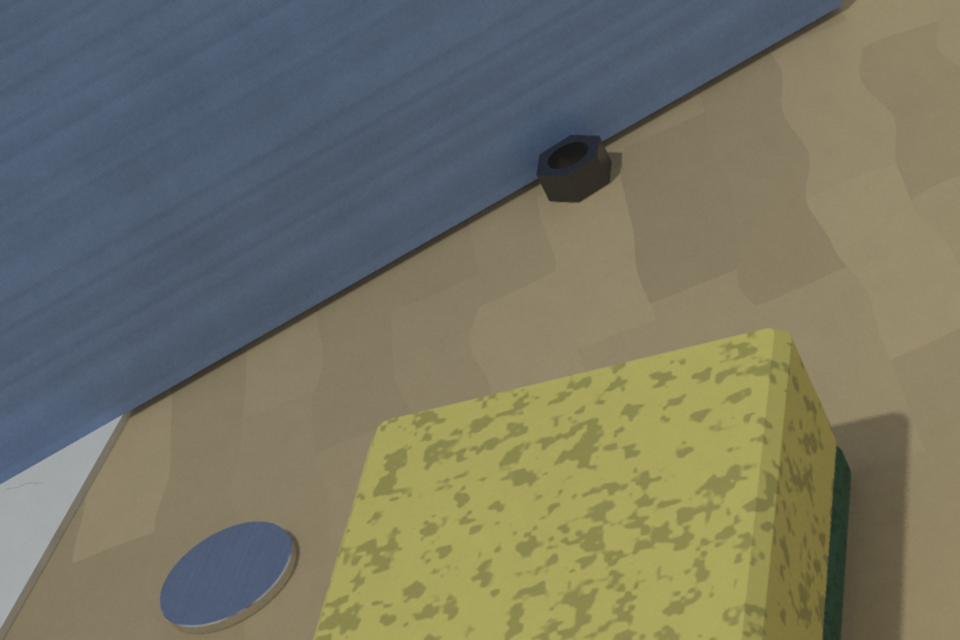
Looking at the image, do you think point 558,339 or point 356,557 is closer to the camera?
point 356,557

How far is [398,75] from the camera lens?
1.582ft

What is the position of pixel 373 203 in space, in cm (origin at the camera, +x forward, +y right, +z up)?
(49.2, -2.1, 2.3)

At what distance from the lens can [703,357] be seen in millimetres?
378

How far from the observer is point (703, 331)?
0.439 meters

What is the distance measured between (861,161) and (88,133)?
143 mm

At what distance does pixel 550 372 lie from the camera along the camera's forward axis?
448 mm

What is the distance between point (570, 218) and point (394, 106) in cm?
4.0

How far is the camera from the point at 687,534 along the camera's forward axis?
0.347m

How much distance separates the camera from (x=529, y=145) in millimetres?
497

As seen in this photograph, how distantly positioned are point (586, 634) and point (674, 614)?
0.50 inches

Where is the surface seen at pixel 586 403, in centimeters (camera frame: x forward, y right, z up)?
(38.1, 1.6, -1.3)

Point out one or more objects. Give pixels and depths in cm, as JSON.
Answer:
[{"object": "nut", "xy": [574, 168], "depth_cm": 48.7}]

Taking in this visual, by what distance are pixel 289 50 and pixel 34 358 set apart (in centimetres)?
7.7

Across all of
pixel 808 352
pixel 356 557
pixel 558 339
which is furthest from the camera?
pixel 558 339

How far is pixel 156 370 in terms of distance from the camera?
493 mm

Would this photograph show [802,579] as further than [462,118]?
No

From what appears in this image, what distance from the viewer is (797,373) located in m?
0.375
